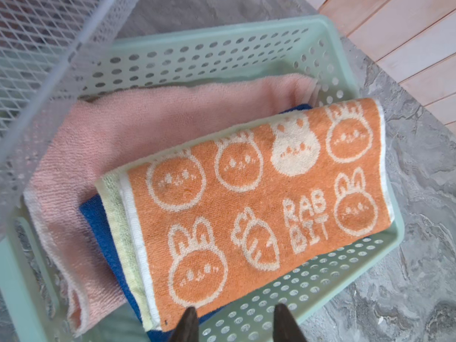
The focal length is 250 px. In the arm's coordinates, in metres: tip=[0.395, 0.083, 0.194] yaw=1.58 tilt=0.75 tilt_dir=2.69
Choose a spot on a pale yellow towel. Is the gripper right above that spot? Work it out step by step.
Pale yellow towel: at (125, 236)
Going straight down, the gripper lands at: (177, 273)
Offset right in the picture: about -0.040 m
Offset up in the picture: about 0.026 m
Picture right, in the arm's axes = (cos(yaw), sin(yaw)) = (cos(1.58), sin(1.58)) = (-0.009, 1.000)
Picture up, in the arm's axes = (-sin(yaw), cos(yaw)) = (-1.000, -0.009)
Move = offset right * picture right + offset up * picture up = -0.040 * (-0.009, 1.000) + 0.026 * (-1.000, -0.009) = (-0.026, -0.040) m
New position = tip + move = (0.395, 0.083) + (-0.026, -0.040) = (0.369, 0.043) m
Distance to move = sqrt((-0.026)^2 + (-0.040)^2) = 0.048 m
Lined up (within 0.02 m)? 0.048 >= 0.02, so no
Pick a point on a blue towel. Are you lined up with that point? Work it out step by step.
Blue towel: at (102, 233)
Going straight down, the gripper lands at: (177, 273)
Offset right in the picture: about -0.057 m
Offset up in the picture: about 0.030 m
Picture right, in the arm's axes = (cos(yaw), sin(yaw)) = (cos(1.58), sin(1.58)) = (-0.009, 1.000)
Picture up, in the arm's axes = (-sin(yaw), cos(yaw)) = (-1.000, -0.009)
Move = offset right * picture right + offset up * picture up = -0.057 * (-0.009, 1.000) + 0.030 * (-1.000, -0.009) = (-0.029, -0.057) m
New position = tip + move = (0.395, 0.083) + (-0.029, -0.057) = (0.366, 0.026) m
Distance to move = sqrt((-0.029)^2 + (-0.057)^2) = 0.064 m
Lined up (within 0.02 m)? 0.064 >= 0.02, so no
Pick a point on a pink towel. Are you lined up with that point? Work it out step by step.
Pink towel: at (137, 118)
Going straight down, the gripper lands at: (177, 273)
Offset right in the picture: about -0.037 m
Offset up in the picture: about 0.129 m
Picture right, in the arm's axes = (cos(yaw), sin(yaw)) = (cos(1.58), sin(1.58)) = (-0.009, 1.000)
Picture up, in the arm's axes = (-sin(yaw), cos(yaw)) = (-1.000, -0.009)
Move = offset right * picture right + offset up * picture up = -0.037 * (-0.009, 1.000) + 0.129 * (-1.000, -0.009) = (-0.129, -0.038) m
New position = tip + move = (0.395, 0.083) + (-0.129, -0.038) = (0.266, 0.045) m
Distance to move = sqrt((-0.129)^2 + (-0.038)^2) = 0.134 m
Lined up (within 0.02 m)? 0.134 >= 0.02, so no
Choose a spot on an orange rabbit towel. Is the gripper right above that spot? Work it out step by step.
Orange rabbit towel: at (256, 210)
Going straight down, the gripper lands at: (177, 273)
Offset right in the picture: about 0.070 m
Offset up in the picture: about 0.047 m
Picture right, in the arm's axes = (cos(yaw), sin(yaw)) = (cos(1.58), sin(1.58)) = (-0.009, 1.000)
Picture up, in the arm's axes = (-sin(yaw), cos(yaw)) = (-1.000, -0.009)
Move = offset right * picture right + offset up * picture up = 0.070 * (-0.009, 1.000) + 0.047 * (-1.000, -0.009) = (-0.048, 0.070) m
New position = tip + move = (0.395, 0.083) + (-0.048, 0.070) = (0.347, 0.153) m
Distance to move = sqrt((-0.048)^2 + 0.070^2) = 0.085 m
Lined up (within 0.02 m)? 0.085 >= 0.02, so no
